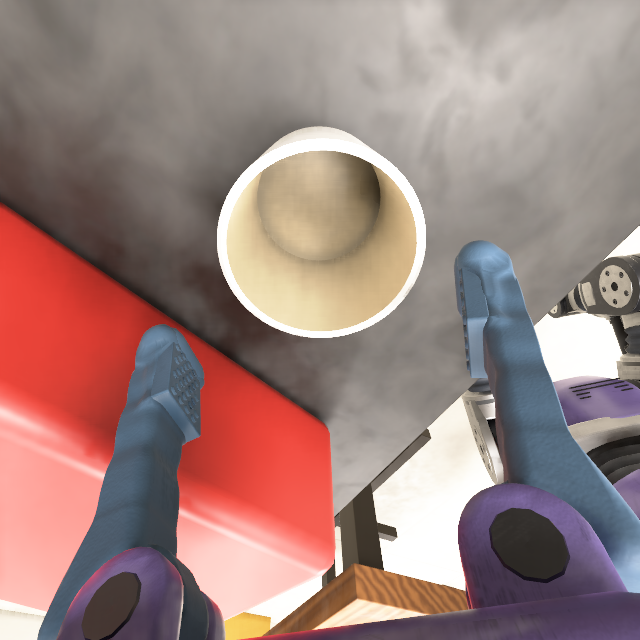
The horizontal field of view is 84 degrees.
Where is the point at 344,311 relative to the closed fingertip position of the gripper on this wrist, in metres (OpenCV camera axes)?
(0.011, -0.002, 0.011)

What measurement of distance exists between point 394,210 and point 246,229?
0.062 m

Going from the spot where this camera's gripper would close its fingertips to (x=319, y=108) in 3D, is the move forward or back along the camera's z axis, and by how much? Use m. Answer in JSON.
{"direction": "forward", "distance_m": 0.023}

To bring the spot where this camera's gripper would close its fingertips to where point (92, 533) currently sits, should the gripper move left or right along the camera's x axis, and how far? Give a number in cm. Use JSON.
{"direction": "left", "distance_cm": 4.5}

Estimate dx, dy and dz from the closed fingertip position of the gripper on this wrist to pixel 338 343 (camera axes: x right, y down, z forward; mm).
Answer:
(13, 17, 93)

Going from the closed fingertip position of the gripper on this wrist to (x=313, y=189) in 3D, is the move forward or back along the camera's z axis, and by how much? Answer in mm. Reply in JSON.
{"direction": "forward", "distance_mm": 35}

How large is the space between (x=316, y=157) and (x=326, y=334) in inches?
3.31

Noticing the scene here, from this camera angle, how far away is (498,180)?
17.6 centimetres

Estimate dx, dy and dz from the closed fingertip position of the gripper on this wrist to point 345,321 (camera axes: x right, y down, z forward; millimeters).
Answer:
(11, 2, 6)

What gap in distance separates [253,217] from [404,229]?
7.0cm

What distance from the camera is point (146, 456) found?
88mm

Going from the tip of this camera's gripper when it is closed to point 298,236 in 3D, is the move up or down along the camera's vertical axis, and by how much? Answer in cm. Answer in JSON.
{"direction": "up", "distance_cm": 4.1}

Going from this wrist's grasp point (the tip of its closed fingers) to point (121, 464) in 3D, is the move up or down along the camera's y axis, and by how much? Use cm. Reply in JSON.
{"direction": "down", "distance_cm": 3.6}

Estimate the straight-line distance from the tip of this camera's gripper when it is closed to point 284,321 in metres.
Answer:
0.013

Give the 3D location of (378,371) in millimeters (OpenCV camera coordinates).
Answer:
(40, 35, 242)

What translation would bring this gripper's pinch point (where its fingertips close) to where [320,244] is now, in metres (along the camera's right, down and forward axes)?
(0.001, -0.038, 0.050)

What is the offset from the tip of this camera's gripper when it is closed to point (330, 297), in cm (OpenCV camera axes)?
(0.6, -0.8, 2.3)

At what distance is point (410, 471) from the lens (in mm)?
1591

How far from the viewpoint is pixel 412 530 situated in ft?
6.127

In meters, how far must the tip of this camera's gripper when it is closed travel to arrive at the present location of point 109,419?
0.094
